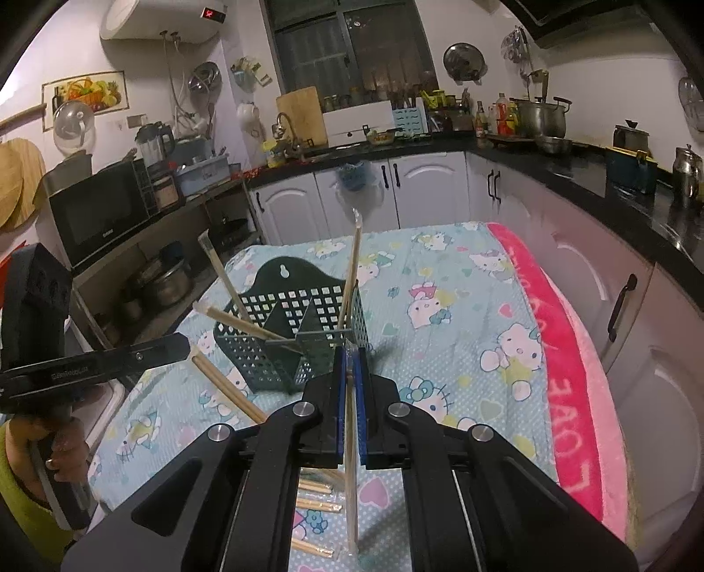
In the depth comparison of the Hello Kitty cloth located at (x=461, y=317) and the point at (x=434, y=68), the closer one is the Hello Kitty cloth located at (x=461, y=317).
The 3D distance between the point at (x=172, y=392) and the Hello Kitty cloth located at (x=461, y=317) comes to 49.7 cm.
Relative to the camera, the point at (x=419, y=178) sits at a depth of 130.9 cm.
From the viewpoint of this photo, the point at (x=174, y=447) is 27.5 cm away.
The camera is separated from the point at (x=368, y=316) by 44.3 cm.
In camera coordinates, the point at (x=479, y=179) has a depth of 106.8 cm.
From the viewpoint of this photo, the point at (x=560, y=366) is 25.9 cm away.
